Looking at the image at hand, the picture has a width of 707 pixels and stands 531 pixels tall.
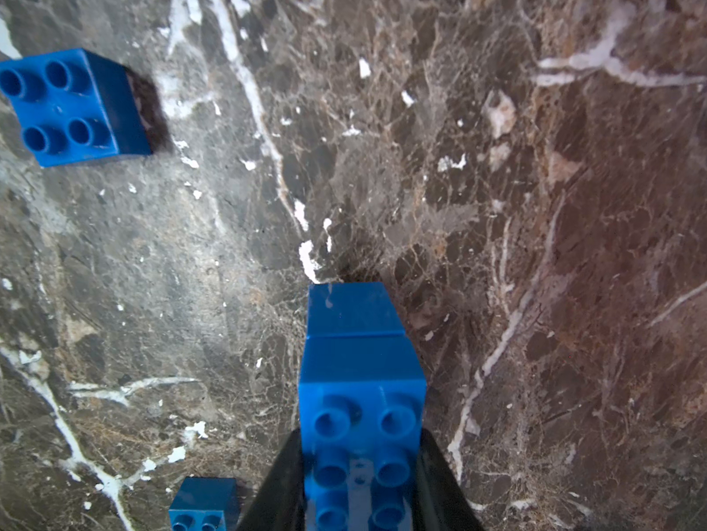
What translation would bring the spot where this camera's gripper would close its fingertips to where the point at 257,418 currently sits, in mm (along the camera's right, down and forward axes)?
(-57, 30, 78)

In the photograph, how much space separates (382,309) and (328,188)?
5.8cm

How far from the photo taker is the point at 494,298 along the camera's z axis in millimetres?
150

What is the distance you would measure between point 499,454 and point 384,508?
143mm

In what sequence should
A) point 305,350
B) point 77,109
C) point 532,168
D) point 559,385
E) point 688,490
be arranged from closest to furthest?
1. point 305,350
2. point 77,109
3. point 532,168
4. point 559,385
5. point 688,490

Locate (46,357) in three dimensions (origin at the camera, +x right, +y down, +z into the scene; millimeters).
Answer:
(-164, 46, 158)

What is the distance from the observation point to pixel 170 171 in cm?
13.1

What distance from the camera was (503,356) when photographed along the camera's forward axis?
161 millimetres

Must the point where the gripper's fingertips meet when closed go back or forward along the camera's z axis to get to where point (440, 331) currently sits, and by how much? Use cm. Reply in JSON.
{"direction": "forward", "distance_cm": 6.2}

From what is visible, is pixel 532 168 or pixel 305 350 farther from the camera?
pixel 532 168

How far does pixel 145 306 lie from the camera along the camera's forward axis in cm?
15.0

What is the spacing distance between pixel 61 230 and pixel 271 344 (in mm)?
108

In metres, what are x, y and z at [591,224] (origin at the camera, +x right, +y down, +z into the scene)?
(0.112, -0.018, 0.139)

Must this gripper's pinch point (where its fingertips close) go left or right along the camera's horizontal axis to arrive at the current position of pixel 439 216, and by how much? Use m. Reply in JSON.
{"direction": "right", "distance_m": 0.039}

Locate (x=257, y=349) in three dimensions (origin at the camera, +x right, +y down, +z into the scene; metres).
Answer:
(-0.051, 0.042, 0.158)

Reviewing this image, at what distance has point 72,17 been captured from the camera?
0.116 meters

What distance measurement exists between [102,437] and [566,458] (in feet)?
0.932

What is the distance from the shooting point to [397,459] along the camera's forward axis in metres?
0.073

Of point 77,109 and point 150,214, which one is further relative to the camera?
point 150,214

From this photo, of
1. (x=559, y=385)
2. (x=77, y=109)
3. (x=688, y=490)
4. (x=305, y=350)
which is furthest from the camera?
(x=688, y=490)

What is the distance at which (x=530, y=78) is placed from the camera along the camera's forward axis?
121mm

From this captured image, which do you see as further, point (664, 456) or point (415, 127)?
point (664, 456)

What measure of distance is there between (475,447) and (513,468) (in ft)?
0.104

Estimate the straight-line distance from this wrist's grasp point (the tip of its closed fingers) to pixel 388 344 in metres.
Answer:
0.033

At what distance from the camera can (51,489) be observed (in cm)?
18.7

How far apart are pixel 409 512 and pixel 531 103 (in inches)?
5.71

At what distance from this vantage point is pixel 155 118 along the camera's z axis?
125mm
